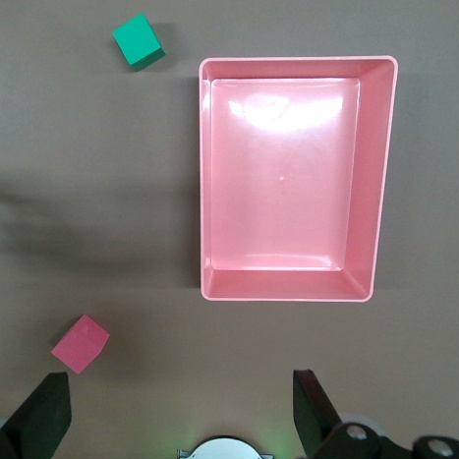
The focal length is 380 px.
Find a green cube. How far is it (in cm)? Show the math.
Location: (136, 36)
Edges: (122, 51), (155, 33)
Apparent span = sqrt((155 - 122)^2 + (51 - 33)^2) = 38 px
Real span: about 5.0 cm
Depth = focal length * real span / apparent span = 380 * 5.0 / 38 = 50.0 cm
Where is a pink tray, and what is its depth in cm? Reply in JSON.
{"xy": [295, 128], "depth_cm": 57.3}
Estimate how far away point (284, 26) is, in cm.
53.7
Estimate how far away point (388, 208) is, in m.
0.598
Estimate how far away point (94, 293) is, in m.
0.662
